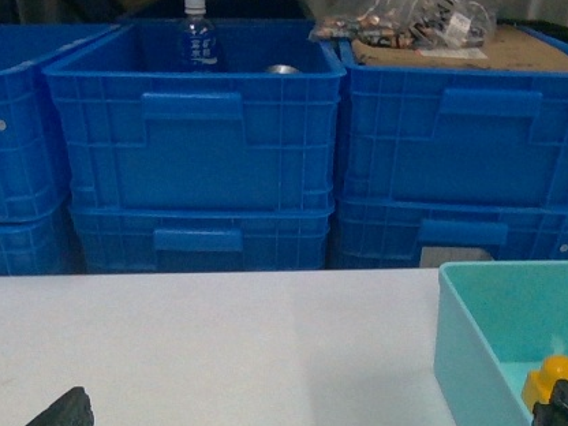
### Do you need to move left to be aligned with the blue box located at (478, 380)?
no

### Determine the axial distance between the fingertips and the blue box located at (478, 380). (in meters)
~0.201 m

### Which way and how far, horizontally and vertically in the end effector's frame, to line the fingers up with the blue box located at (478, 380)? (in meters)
0.129 m to the right, 0.180 m down

